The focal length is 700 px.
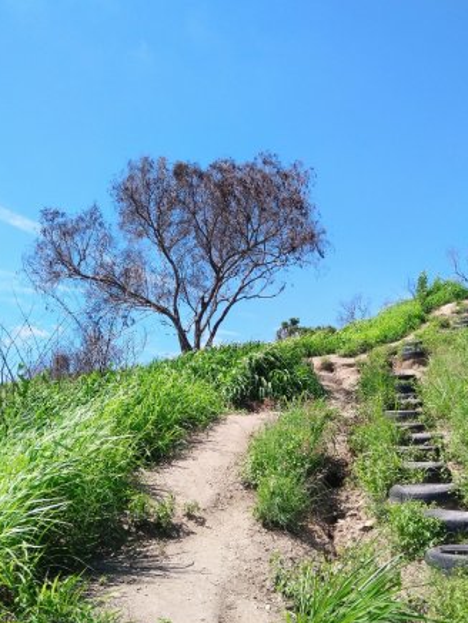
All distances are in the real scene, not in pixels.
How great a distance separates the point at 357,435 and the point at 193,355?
546 centimetres

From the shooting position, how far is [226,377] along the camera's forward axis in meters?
11.0

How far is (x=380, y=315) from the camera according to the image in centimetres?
1745

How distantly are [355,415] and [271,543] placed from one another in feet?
12.2

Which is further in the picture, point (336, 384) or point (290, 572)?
point (336, 384)

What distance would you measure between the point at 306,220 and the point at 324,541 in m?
18.1

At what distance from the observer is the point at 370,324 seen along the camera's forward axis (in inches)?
643

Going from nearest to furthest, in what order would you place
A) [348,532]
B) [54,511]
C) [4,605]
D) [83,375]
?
[4,605] → [54,511] → [348,532] → [83,375]

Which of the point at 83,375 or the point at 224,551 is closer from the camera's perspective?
the point at 224,551

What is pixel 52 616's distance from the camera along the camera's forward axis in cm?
391

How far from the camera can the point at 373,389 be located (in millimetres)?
10207

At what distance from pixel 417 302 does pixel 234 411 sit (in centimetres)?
899

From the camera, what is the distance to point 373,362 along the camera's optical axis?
458 inches

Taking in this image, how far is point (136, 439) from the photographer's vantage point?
7217 millimetres

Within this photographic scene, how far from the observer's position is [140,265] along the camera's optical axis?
24293mm

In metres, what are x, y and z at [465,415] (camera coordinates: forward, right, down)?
(7.84, 2.65, 1.19)

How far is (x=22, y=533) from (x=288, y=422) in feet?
13.7

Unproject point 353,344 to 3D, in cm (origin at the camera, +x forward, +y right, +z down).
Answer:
(1384, 238, 65)

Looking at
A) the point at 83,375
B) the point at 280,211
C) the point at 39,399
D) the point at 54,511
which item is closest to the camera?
the point at 54,511

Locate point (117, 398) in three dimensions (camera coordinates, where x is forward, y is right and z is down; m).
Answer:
(8.01, -1.32, 0.99)

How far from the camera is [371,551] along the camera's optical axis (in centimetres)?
510

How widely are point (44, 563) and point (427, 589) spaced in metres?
2.76

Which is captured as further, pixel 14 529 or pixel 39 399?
pixel 39 399
